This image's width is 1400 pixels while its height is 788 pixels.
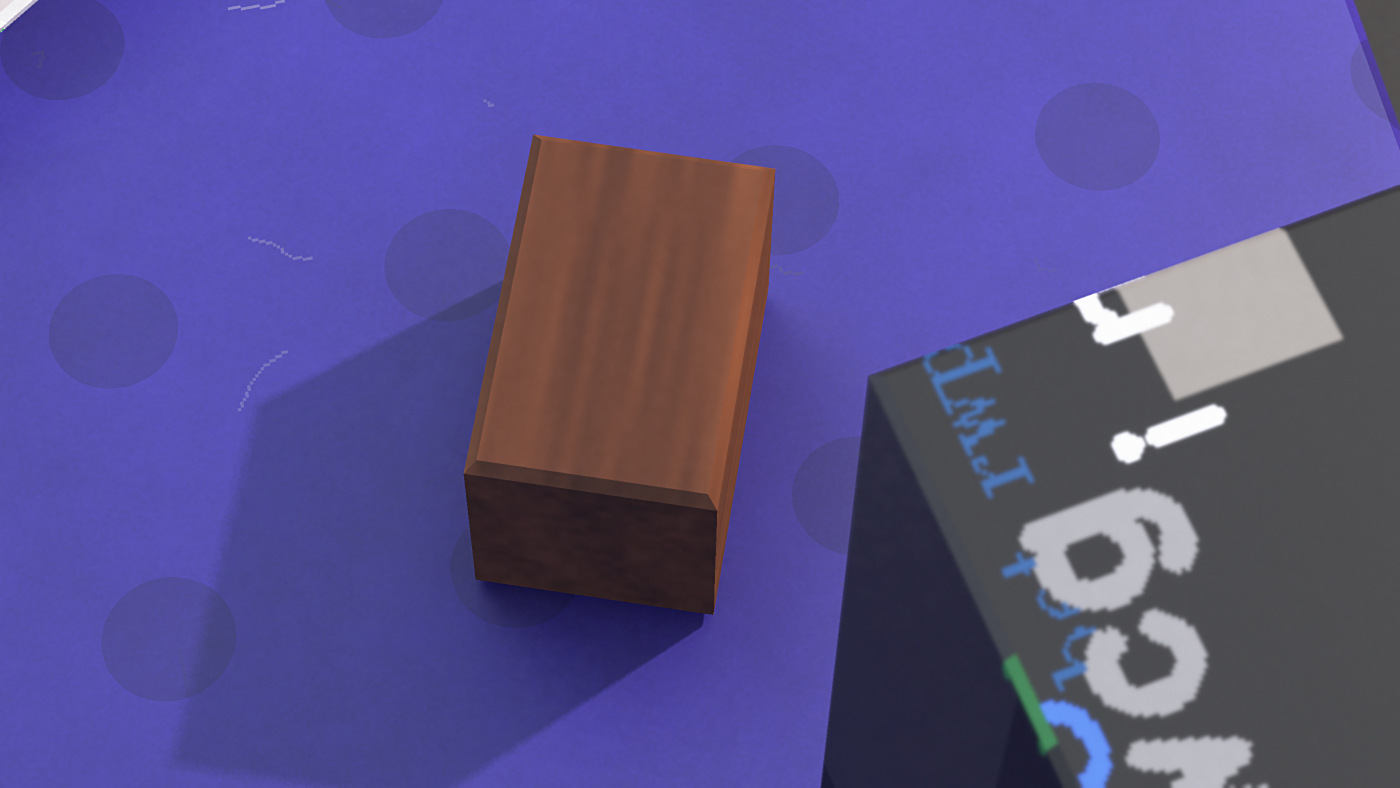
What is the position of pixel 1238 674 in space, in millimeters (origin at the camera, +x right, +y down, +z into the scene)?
(37, 19, 247)

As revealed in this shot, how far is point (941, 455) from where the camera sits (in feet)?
0.83

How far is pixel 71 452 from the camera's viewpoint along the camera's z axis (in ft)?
1.66

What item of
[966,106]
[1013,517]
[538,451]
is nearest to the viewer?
[1013,517]

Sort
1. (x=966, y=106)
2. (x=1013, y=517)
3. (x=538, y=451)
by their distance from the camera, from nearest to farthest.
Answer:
(x=1013, y=517), (x=538, y=451), (x=966, y=106)

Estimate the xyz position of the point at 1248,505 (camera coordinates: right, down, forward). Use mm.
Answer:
(38, 8, 253)

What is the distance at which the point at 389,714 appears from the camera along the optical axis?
1.608 feet

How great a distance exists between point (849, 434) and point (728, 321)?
4.1 centimetres

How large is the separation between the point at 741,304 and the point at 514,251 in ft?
0.10

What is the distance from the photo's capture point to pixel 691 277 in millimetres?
478

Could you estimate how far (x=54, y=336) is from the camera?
515mm

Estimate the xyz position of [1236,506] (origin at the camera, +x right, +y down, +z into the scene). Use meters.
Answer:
(0.038, 0.008, 0.253)

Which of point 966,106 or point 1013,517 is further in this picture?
point 966,106

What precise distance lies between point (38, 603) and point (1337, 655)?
0.28m

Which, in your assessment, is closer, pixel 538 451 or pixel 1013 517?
pixel 1013 517

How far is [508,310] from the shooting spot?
476mm

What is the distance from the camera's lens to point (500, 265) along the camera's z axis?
0.52m

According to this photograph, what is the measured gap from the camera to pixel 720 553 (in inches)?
19.28

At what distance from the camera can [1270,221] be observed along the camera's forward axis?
1.724ft

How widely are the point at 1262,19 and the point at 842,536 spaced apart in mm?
106

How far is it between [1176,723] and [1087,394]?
0.083 ft

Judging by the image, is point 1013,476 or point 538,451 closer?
point 1013,476

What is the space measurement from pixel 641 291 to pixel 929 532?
22.3cm
